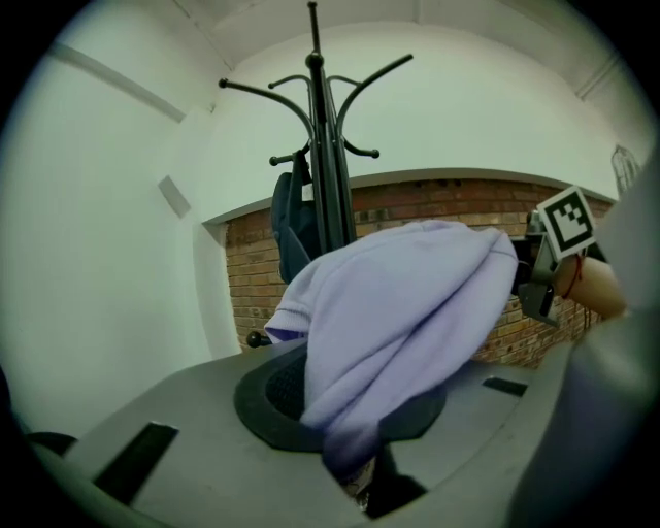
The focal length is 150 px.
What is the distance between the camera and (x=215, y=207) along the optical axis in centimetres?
63.3

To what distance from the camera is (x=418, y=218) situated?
22.28 inches

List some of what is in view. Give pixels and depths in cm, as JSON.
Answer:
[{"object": "dark garment", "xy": [288, 221], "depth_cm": 19.9}]

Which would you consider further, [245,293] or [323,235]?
[245,293]

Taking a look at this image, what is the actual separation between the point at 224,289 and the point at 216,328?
0.222 metres

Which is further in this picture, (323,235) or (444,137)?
(444,137)

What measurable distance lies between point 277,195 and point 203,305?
769mm

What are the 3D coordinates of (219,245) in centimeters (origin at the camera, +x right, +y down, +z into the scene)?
(-64.4, -9.3, 77.7)

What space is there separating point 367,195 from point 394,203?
4.56 inches

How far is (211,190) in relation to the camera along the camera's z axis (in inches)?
25.03

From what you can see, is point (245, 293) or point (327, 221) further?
point (245, 293)

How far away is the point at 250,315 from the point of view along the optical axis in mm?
767

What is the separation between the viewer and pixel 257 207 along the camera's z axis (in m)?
0.649

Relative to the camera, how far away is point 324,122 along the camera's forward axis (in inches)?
7.87

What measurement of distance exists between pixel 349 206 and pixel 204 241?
85.1 cm

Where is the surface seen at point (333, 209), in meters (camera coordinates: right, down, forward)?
(0.003, -0.073, 0.211)

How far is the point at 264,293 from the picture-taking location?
740 mm

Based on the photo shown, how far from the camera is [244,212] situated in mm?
680
